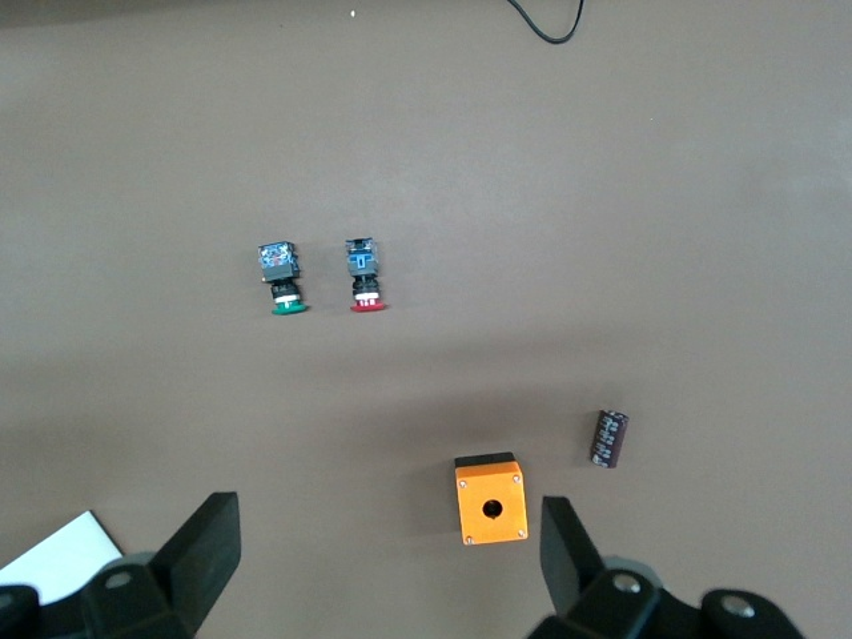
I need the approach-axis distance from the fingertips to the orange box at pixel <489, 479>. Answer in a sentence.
Depth-wise, along the approach, the orange box at pixel <489, 479> lies in front of the fingers by 38 centimetres.

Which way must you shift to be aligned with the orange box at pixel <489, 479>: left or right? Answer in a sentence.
The side of the gripper that the orange box at pixel <489, 479> is on is the right.

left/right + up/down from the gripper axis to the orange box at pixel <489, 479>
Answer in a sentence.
Aligning the claw with the orange box at pixel <489, 479> in the tool frame takes 8 centimetres right and 16 centimetres down.

